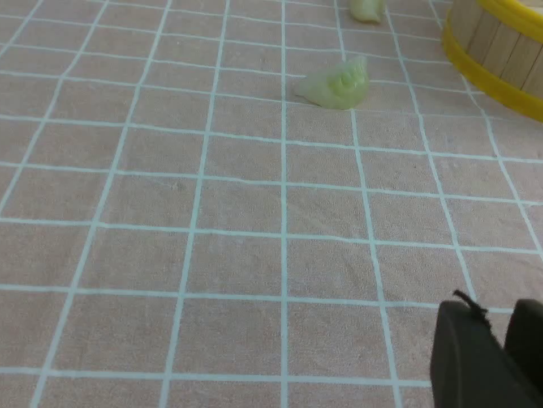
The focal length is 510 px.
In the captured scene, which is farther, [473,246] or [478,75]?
[478,75]

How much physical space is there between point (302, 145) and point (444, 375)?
23.9 cm

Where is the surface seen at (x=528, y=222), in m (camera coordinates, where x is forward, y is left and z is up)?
(0.301, -0.154, -0.011)

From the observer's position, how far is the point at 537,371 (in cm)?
9.7

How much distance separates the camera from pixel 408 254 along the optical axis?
275mm

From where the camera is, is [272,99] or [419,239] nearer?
[419,239]

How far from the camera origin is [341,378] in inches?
8.74

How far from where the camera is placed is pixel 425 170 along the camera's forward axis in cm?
32.5

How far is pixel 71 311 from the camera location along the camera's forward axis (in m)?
0.234

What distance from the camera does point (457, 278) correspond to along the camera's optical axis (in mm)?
267

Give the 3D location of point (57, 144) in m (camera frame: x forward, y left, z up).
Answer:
(0.311, 0.127, 0.035)

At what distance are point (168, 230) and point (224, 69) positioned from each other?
0.527ft

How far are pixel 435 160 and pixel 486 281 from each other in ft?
0.317

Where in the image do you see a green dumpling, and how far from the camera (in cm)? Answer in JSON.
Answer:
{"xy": [339, 86], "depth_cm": 35.9}

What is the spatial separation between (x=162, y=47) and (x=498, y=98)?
10.26 inches

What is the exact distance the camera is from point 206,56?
0.393m

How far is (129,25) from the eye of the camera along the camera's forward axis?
41.7cm

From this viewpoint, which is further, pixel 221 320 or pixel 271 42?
pixel 271 42
